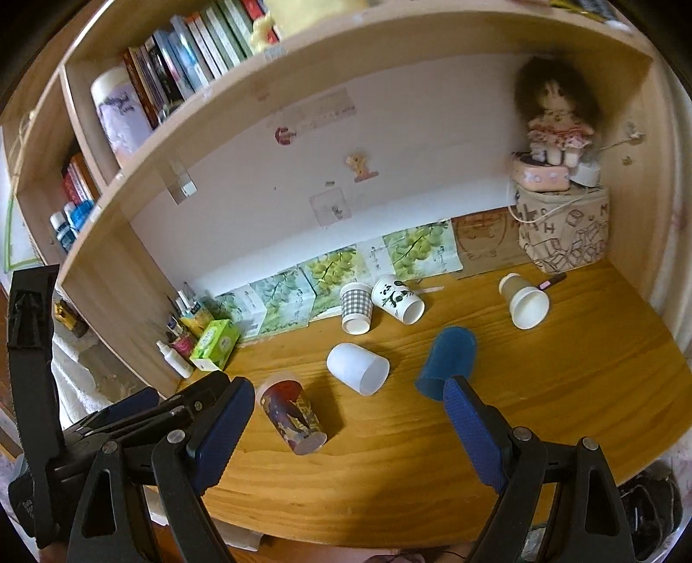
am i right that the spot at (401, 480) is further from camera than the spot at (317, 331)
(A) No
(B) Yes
A
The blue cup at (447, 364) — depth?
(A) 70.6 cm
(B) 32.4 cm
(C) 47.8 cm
B
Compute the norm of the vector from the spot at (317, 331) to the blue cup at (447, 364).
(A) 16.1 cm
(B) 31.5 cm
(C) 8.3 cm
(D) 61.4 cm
B
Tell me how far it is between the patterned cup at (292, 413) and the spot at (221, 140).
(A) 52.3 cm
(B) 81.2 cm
A
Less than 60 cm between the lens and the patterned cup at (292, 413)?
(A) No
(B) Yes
B
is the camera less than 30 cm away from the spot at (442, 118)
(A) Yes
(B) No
B
